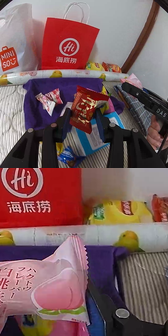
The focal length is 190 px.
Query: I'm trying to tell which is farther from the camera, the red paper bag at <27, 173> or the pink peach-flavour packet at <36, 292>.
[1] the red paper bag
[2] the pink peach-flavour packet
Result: 1
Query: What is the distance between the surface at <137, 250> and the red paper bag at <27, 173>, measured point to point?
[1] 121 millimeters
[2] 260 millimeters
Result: 2
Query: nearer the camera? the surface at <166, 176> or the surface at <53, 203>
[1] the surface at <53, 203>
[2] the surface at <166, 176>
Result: 1
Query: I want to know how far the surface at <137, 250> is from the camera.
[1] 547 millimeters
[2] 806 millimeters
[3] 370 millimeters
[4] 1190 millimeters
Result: 3
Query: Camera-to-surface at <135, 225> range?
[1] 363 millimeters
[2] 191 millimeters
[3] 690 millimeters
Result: 1
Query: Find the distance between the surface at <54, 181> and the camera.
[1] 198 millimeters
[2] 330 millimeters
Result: 2
